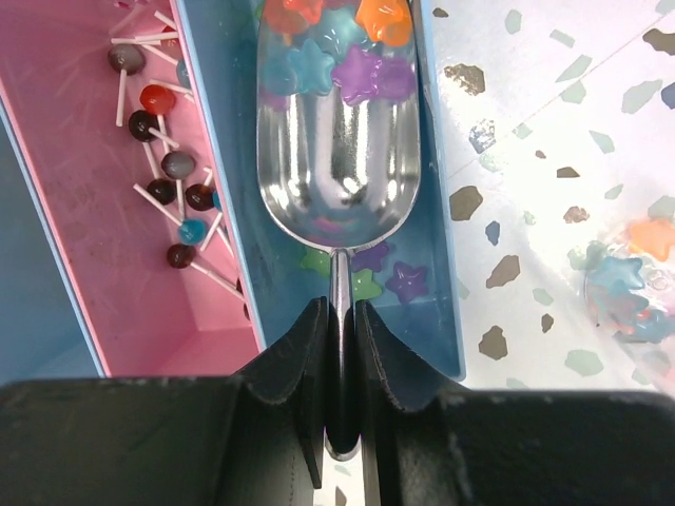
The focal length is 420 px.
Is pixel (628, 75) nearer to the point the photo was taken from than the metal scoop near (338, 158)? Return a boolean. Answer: false
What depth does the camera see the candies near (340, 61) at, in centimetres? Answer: roughly 13.2 cm
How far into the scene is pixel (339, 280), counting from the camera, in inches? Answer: roughly 5.5 in
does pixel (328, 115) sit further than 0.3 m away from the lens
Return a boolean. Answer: false
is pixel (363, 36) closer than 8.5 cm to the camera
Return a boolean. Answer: false
